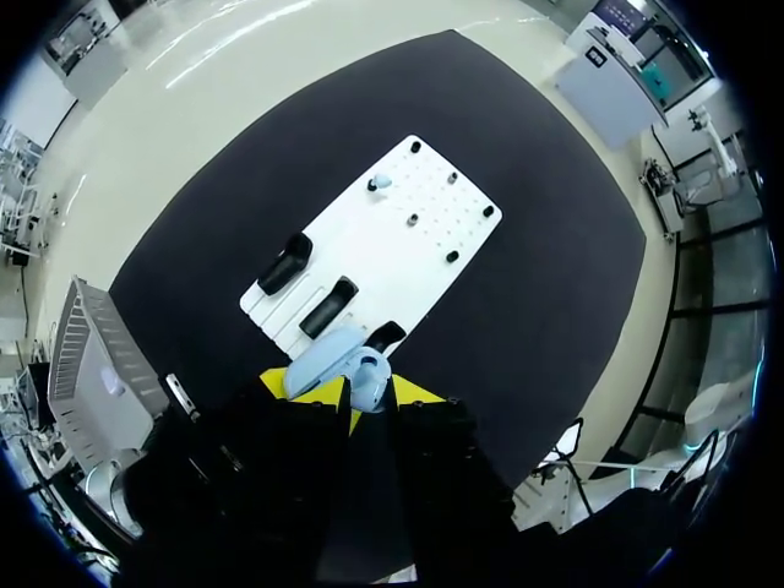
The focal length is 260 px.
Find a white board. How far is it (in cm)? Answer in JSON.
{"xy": [365, 241], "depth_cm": 27.5}
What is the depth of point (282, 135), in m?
0.28
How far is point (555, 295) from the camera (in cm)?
29.5
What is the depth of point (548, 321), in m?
0.29
